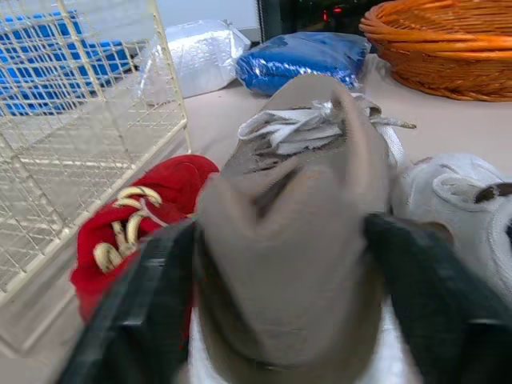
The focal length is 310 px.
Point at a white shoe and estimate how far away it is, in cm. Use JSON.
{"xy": [442, 190], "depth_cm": 14.6}
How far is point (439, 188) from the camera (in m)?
0.148
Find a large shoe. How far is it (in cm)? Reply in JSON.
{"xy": [290, 284], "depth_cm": 8.2}
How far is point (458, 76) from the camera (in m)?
0.297
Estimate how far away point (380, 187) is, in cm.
10.5
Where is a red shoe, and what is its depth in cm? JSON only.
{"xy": [161, 199], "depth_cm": 18.9}
